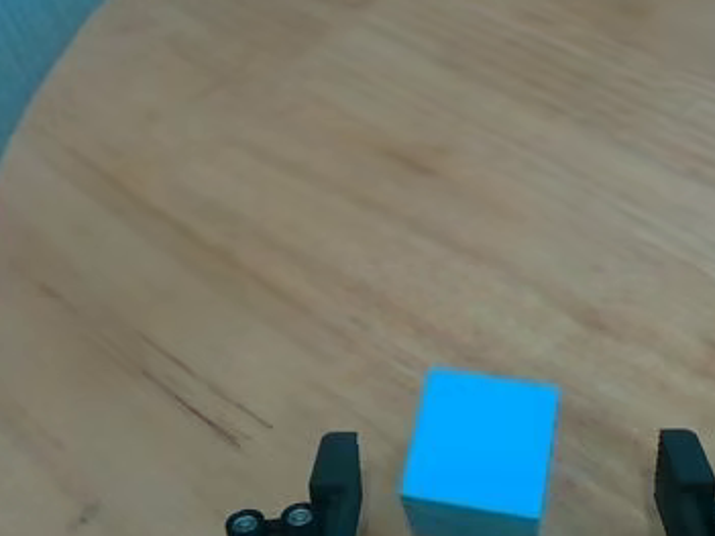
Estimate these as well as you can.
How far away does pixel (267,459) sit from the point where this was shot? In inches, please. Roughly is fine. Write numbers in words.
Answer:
eight inches
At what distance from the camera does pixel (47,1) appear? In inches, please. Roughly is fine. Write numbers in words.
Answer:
fifteen inches
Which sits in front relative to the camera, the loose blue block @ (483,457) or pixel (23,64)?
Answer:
the loose blue block @ (483,457)
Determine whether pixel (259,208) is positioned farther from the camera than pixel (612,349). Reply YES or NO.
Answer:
YES
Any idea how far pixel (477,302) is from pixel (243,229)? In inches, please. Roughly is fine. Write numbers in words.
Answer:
three inches
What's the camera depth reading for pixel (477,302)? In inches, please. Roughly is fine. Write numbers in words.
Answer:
nine inches
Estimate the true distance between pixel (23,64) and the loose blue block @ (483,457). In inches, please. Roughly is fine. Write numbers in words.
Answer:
thirteen inches
